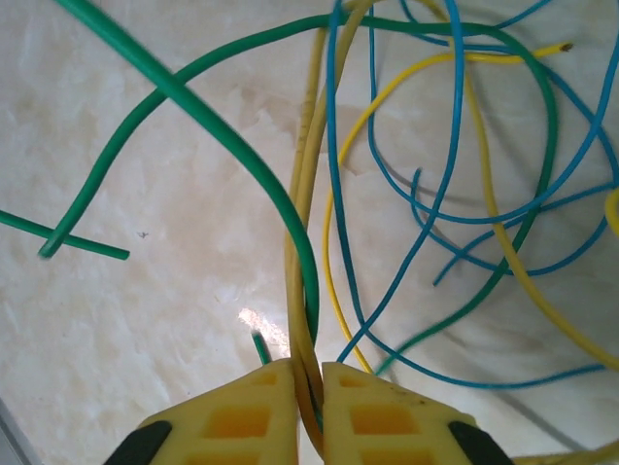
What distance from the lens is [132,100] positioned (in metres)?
0.235

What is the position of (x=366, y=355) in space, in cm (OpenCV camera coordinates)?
(2.4, 5.2, 16.1)

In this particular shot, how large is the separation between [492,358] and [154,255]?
17.9cm

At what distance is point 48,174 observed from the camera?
0.269 m

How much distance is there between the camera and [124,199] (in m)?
0.232

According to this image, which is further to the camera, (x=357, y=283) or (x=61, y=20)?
(x=61, y=20)

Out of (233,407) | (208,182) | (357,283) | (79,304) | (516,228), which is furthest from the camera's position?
(79,304)

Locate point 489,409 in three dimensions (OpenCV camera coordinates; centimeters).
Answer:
(6.7, 6.6, 14.0)

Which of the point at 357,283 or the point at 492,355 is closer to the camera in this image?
the point at 492,355

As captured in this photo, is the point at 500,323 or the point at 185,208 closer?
the point at 500,323

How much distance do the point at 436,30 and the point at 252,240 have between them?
0.403 feet

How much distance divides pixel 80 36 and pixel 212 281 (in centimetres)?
20.3

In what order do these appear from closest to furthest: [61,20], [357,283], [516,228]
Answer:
[516,228] < [357,283] < [61,20]

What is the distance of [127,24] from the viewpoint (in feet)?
0.791

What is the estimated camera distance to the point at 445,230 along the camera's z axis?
15.1cm

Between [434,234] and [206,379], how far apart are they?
13.6 centimetres

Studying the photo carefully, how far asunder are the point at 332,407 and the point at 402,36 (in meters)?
0.153

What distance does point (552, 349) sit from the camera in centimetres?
13.3

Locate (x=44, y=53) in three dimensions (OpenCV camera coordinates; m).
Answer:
(-0.195, -0.132, 0.279)

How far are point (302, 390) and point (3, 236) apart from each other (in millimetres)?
312

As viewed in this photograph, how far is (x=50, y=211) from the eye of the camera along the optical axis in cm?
26.5

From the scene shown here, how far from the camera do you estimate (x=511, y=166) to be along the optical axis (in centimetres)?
14.2

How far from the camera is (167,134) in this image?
220 mm
